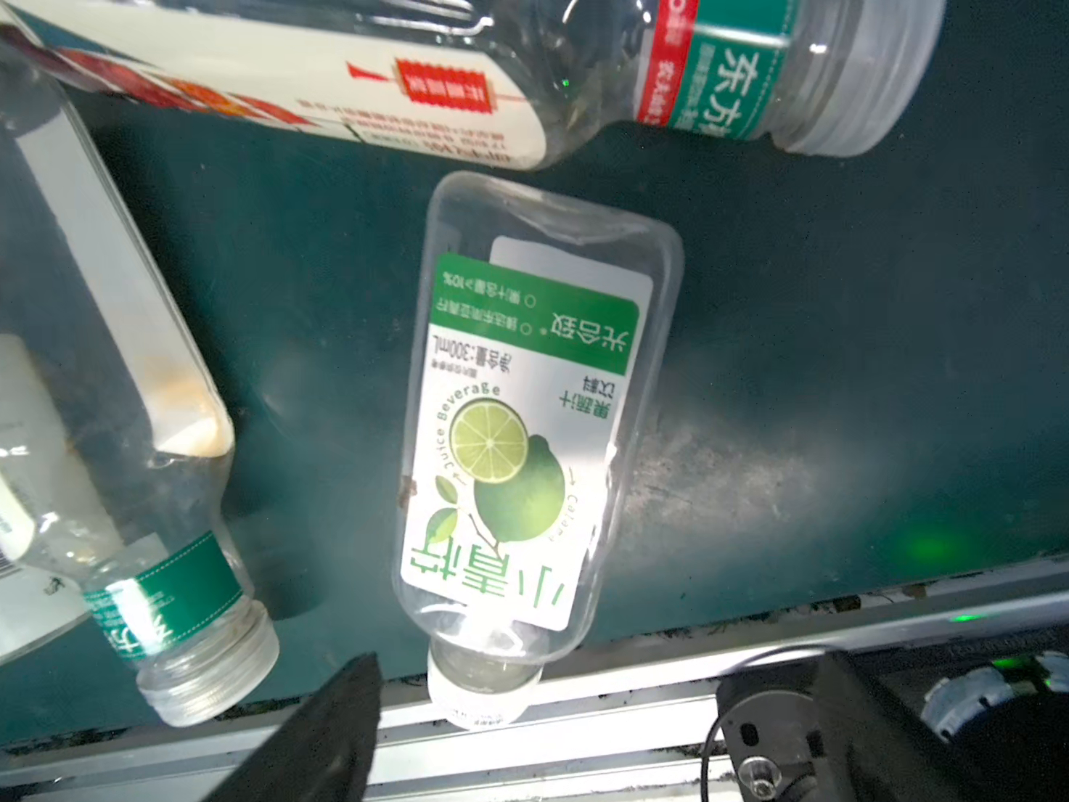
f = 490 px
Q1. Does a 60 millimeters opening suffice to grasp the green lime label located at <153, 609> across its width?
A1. yes

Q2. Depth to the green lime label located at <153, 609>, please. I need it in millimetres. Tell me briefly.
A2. About 162 millimeters.

